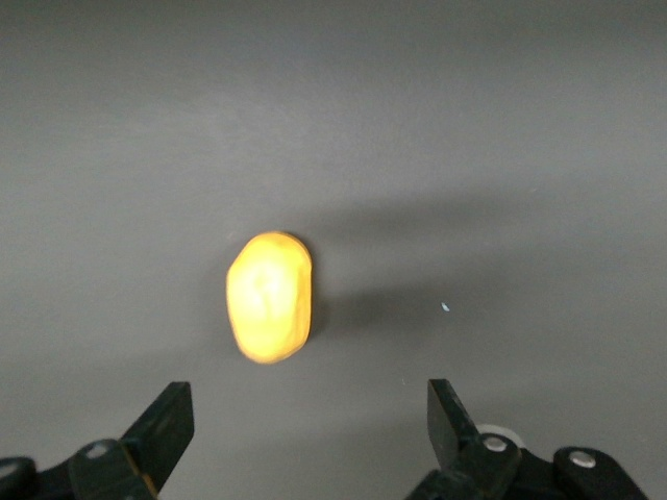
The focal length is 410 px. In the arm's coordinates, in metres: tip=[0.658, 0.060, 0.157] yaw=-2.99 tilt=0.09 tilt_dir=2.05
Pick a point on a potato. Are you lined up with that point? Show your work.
Potato: pixel (271, 298)
Going straight down, the gripper lands at: (317, 298)
Error right in the picture ≈ -0.030 m
Error up in the picture ≈ 0.015 m
Picture right, in the arm's axes = (cos(yaw), sin(yaw)) = (cos(-2.99), sin(-2.99)) = (-0.989, -0.151)
Picture up, in the arm's axes = (-sin(yaw), cos(yaw)) = (0.151, -0.989)
Move = error right × picture right + error up × picture up = -0.030 × (-0.989, -0.151) + 0.015 × (0.151, -0.989) = (0.032, -0.010) m
Target = tip + move = (0.658, 0.060) + (0.032, -0.010) = (0.690, 0.050) m
Distance to move = √(0.032² + (-0.010)²) = 0.034 m
Lined up (within 0.02 m)? 0.034 ≥ 0.02, so no
